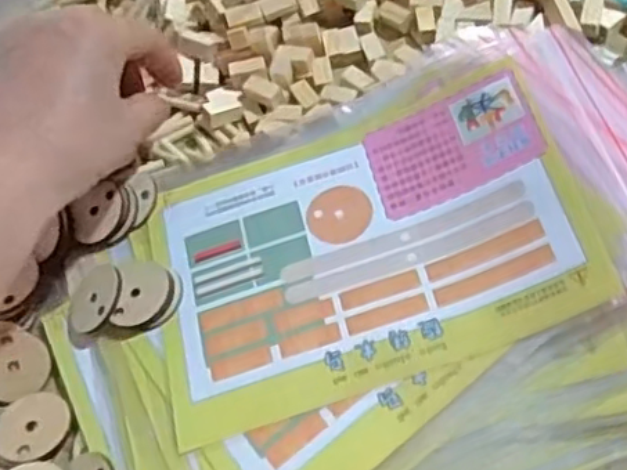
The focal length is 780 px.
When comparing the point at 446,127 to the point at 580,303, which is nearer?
the point at 580,303

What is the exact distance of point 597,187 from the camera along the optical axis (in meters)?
0.350

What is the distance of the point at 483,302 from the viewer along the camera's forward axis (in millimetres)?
355

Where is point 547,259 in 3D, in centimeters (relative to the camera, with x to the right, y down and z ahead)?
(10.8, 1.1, 35.0)

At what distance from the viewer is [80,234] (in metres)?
0.426

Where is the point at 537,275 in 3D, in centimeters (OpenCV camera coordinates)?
(10.3, 1.9, 34.9)

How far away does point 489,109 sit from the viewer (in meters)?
0.390

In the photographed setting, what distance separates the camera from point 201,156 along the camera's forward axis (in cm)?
44.9

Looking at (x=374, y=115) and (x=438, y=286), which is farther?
(x=374, y=115)

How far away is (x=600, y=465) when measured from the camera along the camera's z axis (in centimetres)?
32.5

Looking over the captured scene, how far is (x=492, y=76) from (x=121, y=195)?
204mm

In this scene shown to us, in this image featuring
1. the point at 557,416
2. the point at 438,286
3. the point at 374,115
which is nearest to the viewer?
the point at 557,416

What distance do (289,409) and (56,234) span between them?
164mm

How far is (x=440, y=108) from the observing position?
405mm

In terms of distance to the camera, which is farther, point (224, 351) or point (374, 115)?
point (374, 115)

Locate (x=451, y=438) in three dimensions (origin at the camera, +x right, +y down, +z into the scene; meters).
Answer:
(0.061, 0.090, 0.338)

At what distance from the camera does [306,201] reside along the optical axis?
409 millimetres

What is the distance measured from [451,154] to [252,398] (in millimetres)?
155

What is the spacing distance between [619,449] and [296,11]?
306 mm

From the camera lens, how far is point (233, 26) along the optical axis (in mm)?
460

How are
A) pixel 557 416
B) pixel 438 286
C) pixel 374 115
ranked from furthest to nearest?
1. pixel 374 115
2. pixel 438 286
3. pixel 557 416

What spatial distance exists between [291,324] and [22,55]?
166 mm

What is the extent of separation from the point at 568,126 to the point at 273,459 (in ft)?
0.684
